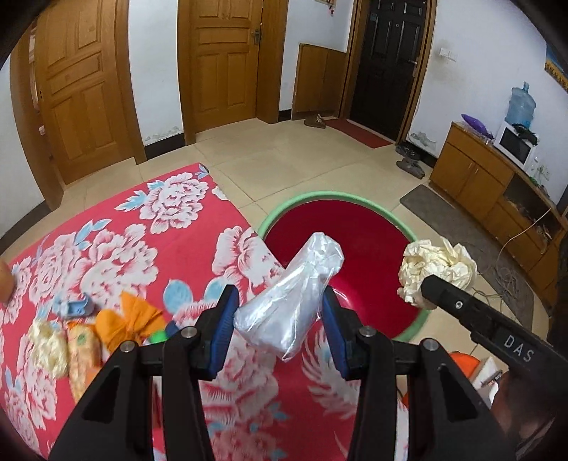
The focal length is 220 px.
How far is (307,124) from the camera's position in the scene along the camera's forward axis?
6.716 feet

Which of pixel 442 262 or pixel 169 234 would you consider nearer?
pixel 442 262

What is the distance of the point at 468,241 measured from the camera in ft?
3.486

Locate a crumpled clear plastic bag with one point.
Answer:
(291, 301)

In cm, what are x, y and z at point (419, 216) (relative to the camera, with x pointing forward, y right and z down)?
(117.8, 86.8, -11.3)

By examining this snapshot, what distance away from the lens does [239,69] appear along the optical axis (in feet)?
5.306

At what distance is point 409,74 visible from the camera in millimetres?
1517

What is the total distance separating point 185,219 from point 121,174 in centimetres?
159.1

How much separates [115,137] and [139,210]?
170.6cm

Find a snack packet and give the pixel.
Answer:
(83,349)

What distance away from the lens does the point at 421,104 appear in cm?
153.0

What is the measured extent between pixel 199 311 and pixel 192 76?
1974 mm

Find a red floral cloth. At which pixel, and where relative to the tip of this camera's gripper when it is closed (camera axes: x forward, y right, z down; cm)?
[124,248], offset (9.4, -19.8, -1.8)

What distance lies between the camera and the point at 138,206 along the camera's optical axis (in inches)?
10.97

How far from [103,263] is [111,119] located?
5.722 ft

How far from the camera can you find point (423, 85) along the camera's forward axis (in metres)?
1.401

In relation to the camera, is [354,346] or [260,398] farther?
[260,398]

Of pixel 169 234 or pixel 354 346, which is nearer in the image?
pixel 354 346

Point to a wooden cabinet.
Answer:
[490,191]

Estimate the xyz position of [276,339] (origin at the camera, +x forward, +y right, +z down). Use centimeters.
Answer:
(9.6, -0.3, 5.0)

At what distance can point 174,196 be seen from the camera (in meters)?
0.297

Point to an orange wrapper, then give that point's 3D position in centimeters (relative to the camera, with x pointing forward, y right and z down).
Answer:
[128, 321], at (15.0, -13.8, 7.8)

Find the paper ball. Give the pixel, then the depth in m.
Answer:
(438, 267), 0.134 m
